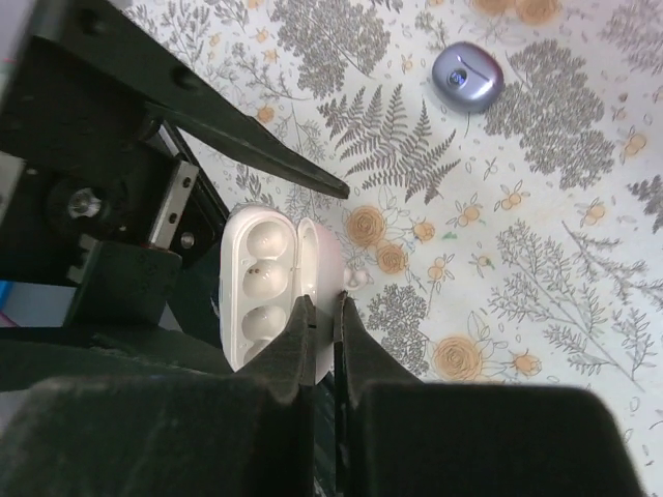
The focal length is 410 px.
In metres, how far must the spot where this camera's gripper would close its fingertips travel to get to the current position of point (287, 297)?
0.016

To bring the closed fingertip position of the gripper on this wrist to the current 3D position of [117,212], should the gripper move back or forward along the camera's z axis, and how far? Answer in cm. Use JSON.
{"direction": "forward", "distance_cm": 3.2}

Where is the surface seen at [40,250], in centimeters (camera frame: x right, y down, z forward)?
(-11.6, -0.1, 16.0)

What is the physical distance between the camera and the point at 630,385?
302 mm

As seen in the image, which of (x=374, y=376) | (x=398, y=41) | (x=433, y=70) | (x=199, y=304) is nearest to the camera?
(x=374, y=376)

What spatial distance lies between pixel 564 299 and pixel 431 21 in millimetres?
279

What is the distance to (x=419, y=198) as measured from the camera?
0.376 metres

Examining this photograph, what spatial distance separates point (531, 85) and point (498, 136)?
0.161ft

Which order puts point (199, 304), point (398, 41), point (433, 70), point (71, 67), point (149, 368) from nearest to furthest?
point (71, 67) < point (149, 368) < point (433, 70) < point (398, 41) < point (199, 304)

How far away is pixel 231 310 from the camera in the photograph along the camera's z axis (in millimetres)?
145

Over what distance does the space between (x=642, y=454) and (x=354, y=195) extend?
309 mm

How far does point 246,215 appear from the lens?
141mm

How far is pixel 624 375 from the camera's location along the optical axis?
30.4 cm

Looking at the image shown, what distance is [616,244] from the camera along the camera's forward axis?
31.1cm

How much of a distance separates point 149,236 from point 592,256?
0.317 meters

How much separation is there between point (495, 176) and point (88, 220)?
30.7cm

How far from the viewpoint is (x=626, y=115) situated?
314 mm

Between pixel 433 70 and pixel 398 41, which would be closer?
pixel 433 70

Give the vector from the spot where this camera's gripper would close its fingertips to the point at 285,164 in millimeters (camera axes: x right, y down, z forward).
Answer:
(-18, -56, 20)

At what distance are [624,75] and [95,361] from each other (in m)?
0.402

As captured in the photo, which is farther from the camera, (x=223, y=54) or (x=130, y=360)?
(x=223, y=54)

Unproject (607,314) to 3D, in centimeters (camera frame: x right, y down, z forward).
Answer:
(21.3, 4.7, 31.1)

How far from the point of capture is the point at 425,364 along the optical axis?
363 millimetres

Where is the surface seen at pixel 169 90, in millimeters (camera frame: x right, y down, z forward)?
(-61, -61, 151)

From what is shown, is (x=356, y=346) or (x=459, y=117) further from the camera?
(x=459, y=117)

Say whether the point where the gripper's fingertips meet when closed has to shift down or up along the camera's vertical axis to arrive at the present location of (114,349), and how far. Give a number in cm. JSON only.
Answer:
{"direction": "down", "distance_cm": 1.8}

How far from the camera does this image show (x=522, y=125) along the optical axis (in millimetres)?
344
